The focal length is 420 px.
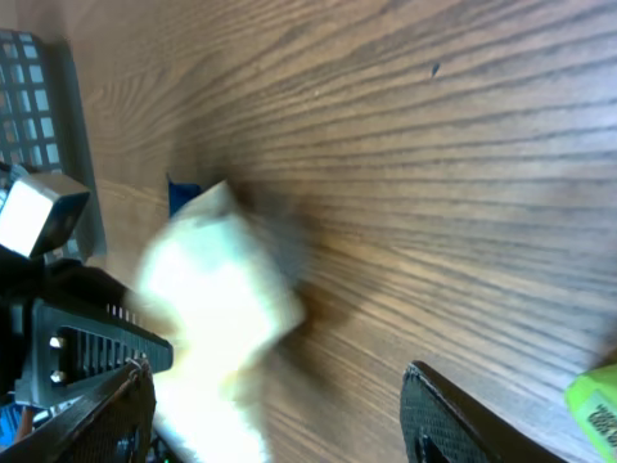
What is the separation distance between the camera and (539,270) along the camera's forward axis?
6.78 inches

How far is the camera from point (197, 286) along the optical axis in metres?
0.243

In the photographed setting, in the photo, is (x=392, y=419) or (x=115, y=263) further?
(x=115, y=263)

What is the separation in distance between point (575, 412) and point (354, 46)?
0.593 feet

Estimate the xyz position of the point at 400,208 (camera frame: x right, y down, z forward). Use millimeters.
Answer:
(46, -11, 214)

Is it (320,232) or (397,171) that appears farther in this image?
(320,232)

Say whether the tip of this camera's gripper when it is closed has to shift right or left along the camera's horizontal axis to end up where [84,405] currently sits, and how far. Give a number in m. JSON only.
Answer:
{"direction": "left", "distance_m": 0.030}

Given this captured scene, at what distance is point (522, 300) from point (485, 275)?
17mm

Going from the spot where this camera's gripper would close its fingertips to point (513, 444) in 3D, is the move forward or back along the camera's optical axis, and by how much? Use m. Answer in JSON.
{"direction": "back", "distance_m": 0.033}

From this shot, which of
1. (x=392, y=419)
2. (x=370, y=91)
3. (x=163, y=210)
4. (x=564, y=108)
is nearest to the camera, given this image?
(x=564, y=108)

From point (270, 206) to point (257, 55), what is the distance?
0.328ft

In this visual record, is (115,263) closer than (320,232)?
No

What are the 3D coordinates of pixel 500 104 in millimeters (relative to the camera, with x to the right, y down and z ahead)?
(74, -49, 167)

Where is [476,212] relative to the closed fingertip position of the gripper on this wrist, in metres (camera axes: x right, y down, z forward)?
(0.080, -0.042, 0.091)

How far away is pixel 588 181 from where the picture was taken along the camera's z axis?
0.501 ft

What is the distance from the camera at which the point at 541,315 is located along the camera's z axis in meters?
0.176

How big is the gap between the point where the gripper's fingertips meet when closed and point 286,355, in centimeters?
24.2

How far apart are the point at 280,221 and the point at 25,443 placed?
238 millimetres

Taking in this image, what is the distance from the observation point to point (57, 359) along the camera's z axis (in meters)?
0.216

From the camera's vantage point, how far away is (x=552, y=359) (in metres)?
0.177

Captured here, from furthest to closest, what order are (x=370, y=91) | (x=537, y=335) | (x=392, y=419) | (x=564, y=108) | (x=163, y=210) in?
1. (x=163, y=210)
2. (x=392, y=419)
3. (x=370, y=91)
4. (x=537, y=335)
5. (x=564, y=108)

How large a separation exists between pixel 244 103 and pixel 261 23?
5.3cm

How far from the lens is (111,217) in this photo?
60.1cm

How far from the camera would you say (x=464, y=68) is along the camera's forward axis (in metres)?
0.174

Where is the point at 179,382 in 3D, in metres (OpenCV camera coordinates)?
(-0.078, 0.091, 0.245)

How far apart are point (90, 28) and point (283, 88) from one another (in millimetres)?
367

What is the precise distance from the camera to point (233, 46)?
0.282 meters
